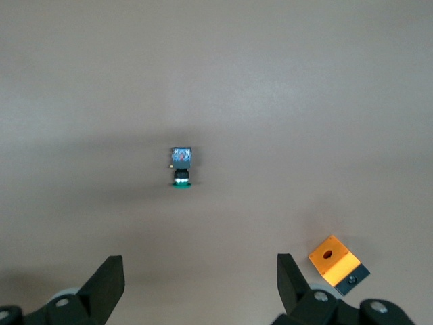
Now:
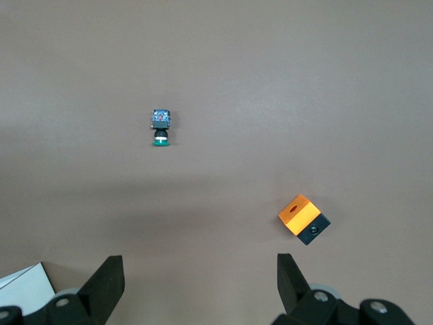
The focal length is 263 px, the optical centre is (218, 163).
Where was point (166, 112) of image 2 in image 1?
[188, 150]
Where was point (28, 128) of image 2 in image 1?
[22, 166]
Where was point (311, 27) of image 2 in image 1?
[354, 52]
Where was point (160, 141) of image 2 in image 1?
[181, 183]
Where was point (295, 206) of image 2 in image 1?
[330, 252]
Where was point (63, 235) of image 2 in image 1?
[70, 283]
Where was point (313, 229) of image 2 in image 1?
[351, 279]
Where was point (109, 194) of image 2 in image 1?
[121, 239]
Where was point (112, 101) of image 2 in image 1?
[122, 135]
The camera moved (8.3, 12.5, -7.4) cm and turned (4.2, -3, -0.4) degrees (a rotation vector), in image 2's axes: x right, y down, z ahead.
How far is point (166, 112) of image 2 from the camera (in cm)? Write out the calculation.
Same point in image 1: (188, 150)
Lens distortion: small
Corrected for the turn = (188, 150) rotated by (-4.2, 3, 0.4) degrees = (202, 169)
Shift in y = 169 - 112 = 57 px
Pixels from centre = 169 - 163 = 6 px
Depth = (focal length * move down - pixels from centre * move ahead) / shift = (263 * 12.5 - 6 * (-7.4)) / 57 = (3287.5 - (-44.4)) / 57 = 3331.9 / 57 = 58.5 cm
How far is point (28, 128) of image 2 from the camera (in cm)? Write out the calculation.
Same point in image 1: (22, 166)
Lens distortion: small
Corrected for the turn = (22, 166) rotated by (-4.2, 3, 0.4) degrees = (42, 184)
Shift in y = 184 - 128 = 56 px
Pixels from centre = 184 - 163 = 21 px
Depth = (focal length * move down - pixels from centre * move ahead) / shift = (263 * 12.5 - 21 * (-7.4)) / 56 = (3287.5 - (-155.4)) / 56 = 3442.9 / 56 = 61.5 cm
